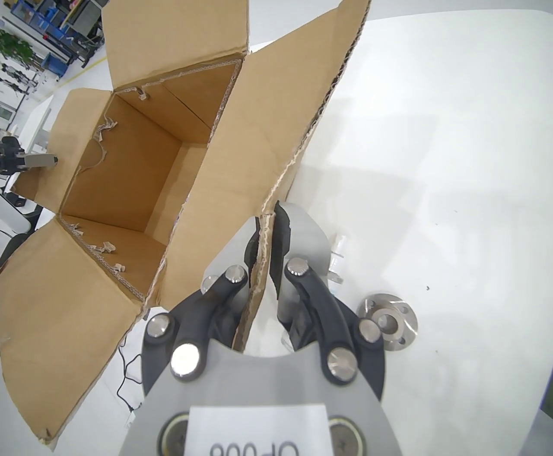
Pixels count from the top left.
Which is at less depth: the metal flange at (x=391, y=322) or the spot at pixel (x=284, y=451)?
The spot at pixel (x=284, y=451), it seems.
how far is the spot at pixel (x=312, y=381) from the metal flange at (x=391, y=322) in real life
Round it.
Approximately 18 centimeters.
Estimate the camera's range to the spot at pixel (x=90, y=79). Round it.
It's about 300 centimeters away.
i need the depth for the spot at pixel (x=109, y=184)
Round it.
Its depth is about 37 centimeters.
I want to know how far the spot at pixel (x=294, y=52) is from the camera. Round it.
Estimated at 14 centimeters.
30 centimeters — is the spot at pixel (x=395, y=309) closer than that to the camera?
Yep.
